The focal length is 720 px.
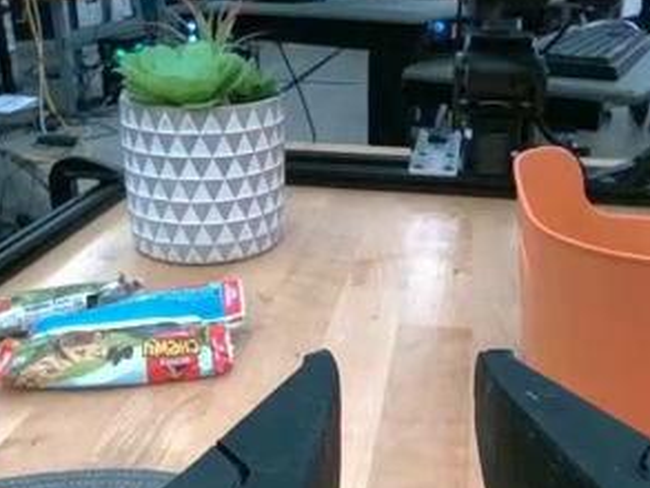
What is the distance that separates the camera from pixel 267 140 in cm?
56.9

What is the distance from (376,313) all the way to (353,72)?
935mm

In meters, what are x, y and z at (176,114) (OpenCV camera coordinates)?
(-0.109, -0.095, 0.529)

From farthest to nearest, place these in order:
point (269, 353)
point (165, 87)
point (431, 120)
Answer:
point (431, 120)
point (165, 87)
point (269, 353)

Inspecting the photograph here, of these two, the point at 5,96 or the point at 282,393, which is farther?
the point at 5,96

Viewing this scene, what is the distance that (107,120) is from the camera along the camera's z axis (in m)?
3.685

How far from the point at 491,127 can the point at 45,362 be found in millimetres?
481

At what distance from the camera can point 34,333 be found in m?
0.434

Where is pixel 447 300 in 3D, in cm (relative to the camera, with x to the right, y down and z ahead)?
(8.8, 4.1, 51.9)

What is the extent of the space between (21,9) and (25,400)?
3.737 meters

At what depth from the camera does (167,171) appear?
54.5 cm

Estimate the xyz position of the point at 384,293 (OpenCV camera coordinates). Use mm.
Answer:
(44, 37, 527)

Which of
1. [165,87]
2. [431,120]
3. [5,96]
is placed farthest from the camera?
[5,96]

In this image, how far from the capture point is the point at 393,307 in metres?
0.509

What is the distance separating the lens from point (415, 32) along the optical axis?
3.593ft

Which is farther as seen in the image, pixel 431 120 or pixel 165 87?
pixel 431 120

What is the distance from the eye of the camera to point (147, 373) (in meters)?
0.418

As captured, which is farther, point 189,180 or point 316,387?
point 189,180

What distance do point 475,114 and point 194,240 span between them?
31.9cm

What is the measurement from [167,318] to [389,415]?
0.151 metres

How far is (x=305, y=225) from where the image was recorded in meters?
0.658

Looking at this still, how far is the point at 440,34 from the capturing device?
43.28 inches

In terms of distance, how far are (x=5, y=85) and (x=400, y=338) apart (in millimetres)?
3742
